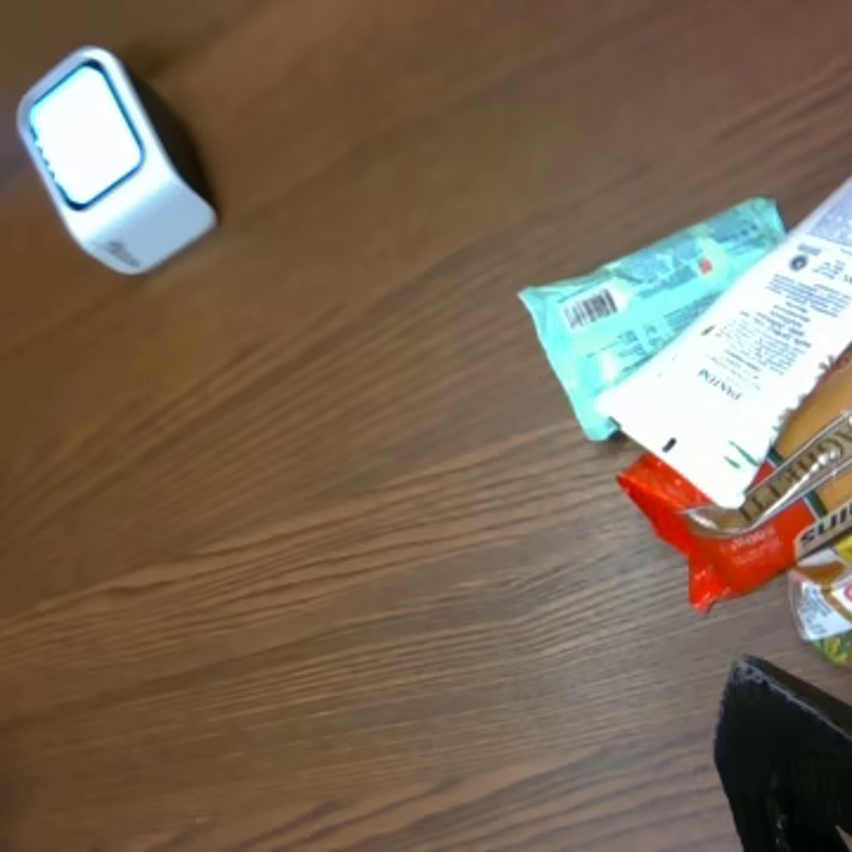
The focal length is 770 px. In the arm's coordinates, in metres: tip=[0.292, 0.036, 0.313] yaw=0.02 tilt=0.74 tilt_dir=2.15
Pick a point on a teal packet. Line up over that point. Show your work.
Teal packet: at (609, 315)
Spot straight below the gripper: (627, 603)
Offset right in the picture ≈ 0.004 m
Offset up in the picture ≈ 0.137 m
Picture right, in the arm's axes = (cos(yaw), sin(yaw)) = (cos(0.02), sin(0.02)) = (1.000, 0.020)
Picture up, in the arm's axes = (-sin(yaw), cos(yaw)) = (-0.020, 1.000)
Move = offset right × picture right + offset up × picture up = 0.004 × (1.000, 0.020) + 0.137 × (-0.020, 1.000) = (0.001, 0.137) m
Goal = tip + move = (0.292, 0.036) + (0.001, 0.137) = (0.293, 0.173) m
Distance to move = √(0.001² + 0.137²) = 0.137 m
Lined up before the move (within 0.02 m)? 0.137 ≥ 0.02, so no
